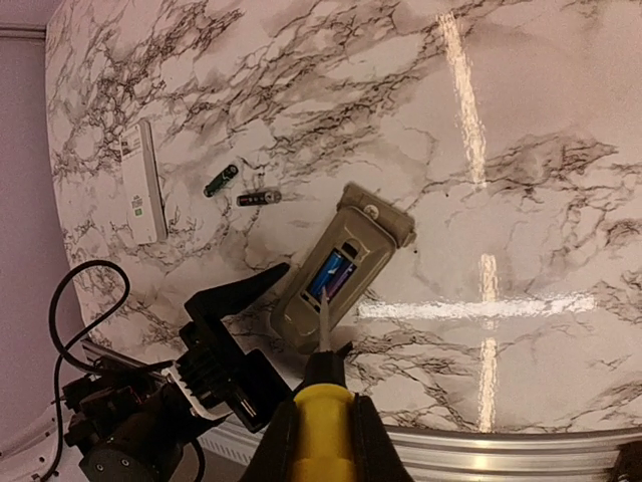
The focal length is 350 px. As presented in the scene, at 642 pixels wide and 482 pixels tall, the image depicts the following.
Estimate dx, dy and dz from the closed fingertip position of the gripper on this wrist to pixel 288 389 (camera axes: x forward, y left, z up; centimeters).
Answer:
(19.3, 2.4, -8.2)

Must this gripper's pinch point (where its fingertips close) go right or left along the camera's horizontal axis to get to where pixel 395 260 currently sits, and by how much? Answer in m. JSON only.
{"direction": "right", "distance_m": 0.057}

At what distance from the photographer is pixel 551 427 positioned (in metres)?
0.201

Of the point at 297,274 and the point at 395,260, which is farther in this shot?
the point at 297,274

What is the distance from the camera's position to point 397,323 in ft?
0.830

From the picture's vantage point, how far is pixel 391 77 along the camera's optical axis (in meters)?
0.215

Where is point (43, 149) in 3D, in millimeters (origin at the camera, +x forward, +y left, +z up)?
(588, 597, 198)

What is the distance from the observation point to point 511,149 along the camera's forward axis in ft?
0.616

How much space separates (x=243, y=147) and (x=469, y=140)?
0.185m

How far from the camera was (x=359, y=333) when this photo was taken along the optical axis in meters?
0.271

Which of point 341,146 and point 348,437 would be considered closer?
point 348,437

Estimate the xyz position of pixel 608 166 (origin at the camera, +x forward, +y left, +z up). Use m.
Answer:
(0.156, -0.182, 0.045)

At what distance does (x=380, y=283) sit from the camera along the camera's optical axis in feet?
0.831

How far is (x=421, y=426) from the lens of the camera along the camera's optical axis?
0.854 ft

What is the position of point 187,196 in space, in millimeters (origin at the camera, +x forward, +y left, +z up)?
(340, 130, 43)

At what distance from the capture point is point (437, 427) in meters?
0.253

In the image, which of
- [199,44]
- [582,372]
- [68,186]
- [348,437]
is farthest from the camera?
[68,186]

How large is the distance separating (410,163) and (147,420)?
0.270 meters

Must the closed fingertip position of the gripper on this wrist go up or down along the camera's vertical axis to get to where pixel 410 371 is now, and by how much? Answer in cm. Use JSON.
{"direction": "down", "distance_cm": 5.4}

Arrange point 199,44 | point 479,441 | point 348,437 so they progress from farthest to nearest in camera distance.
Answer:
point 199,44, point 479,441, point 348,437

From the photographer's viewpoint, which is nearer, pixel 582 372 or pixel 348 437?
pixel 348 437

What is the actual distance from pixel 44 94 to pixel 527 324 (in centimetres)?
94.0

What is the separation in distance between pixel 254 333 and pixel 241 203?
0.131m

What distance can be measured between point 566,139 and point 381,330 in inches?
7.55

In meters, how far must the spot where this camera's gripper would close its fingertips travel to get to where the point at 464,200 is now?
0.169

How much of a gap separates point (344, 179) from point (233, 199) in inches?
4.41

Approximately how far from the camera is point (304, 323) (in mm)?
272
